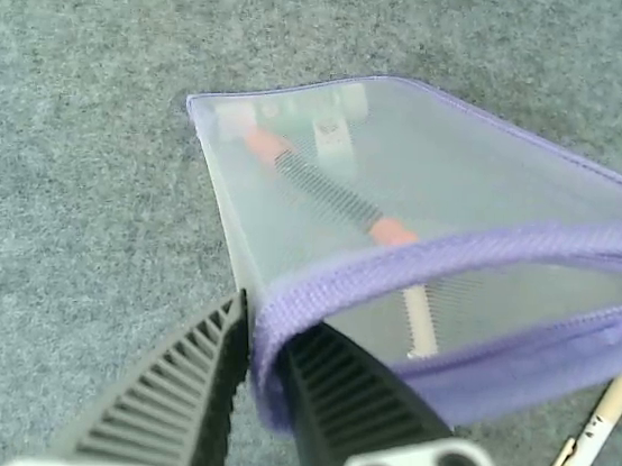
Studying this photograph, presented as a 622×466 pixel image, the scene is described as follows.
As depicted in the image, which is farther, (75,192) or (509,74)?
(509,74)

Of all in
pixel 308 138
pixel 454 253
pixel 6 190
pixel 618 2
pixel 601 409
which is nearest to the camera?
pixel 454 253

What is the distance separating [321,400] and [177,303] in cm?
19.5

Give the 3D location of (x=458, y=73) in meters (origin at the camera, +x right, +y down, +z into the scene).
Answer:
(0.088, -0.095, 0.305)

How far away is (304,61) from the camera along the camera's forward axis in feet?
0.97

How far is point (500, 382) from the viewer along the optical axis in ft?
0.42

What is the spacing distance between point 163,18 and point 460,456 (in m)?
0.28

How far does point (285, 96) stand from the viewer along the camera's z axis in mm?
289

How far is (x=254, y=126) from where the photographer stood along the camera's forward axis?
26.1 centimetres

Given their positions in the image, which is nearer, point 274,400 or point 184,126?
point 274,400

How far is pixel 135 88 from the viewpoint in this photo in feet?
0.93

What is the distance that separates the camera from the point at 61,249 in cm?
27.2

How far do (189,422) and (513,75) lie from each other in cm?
29.2

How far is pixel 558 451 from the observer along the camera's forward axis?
294 mm

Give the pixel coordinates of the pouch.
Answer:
(382,180)

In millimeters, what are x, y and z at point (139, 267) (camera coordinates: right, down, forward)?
(-94, 19, 276)

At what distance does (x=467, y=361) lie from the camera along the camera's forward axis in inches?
5.05

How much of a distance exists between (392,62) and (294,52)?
58 millimetres
